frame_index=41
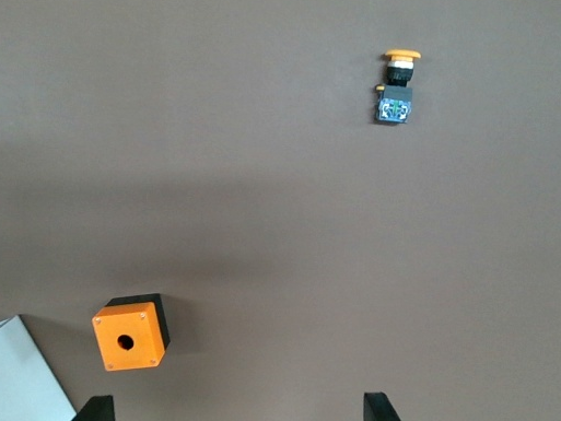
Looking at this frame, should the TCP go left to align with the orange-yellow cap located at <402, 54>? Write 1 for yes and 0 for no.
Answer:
0
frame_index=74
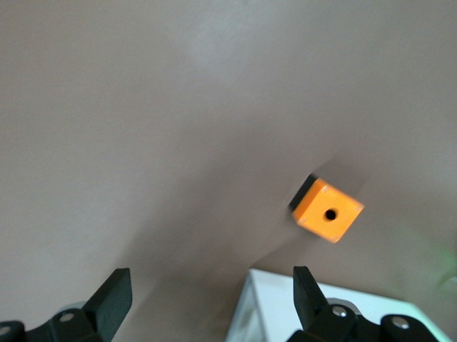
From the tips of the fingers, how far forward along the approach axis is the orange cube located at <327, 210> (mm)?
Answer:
Looking down the gripper's axis, the fingertips are behind the orange cube located at <327, 210> by 275 mm.
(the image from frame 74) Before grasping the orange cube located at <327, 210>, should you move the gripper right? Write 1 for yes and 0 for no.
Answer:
1
